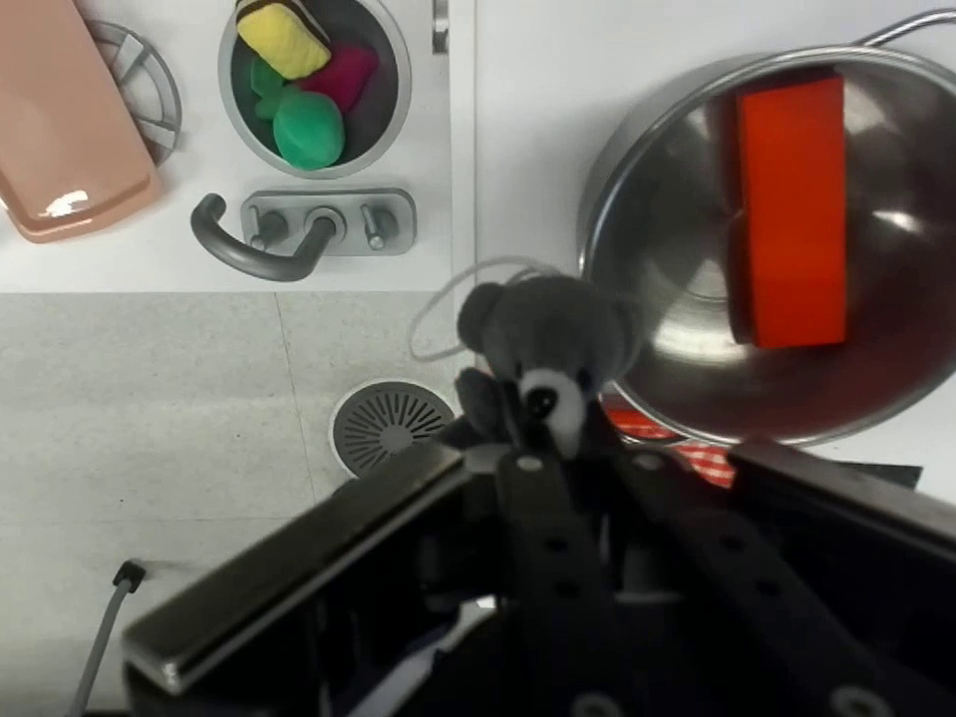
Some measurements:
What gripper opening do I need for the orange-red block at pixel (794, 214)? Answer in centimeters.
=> I'd estimate 3.1 centimeters.
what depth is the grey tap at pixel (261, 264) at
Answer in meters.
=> It's 0.514 meters away.
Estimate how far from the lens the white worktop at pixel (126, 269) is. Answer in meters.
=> It's about 0.711 meters away.
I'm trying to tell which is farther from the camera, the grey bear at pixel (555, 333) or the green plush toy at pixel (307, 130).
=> The green plush toy is further away.
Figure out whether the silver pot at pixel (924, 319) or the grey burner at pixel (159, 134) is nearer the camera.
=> The silver pot is closer to the camera.
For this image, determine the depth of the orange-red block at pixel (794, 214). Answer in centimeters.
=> 23.5 centimeters or so.
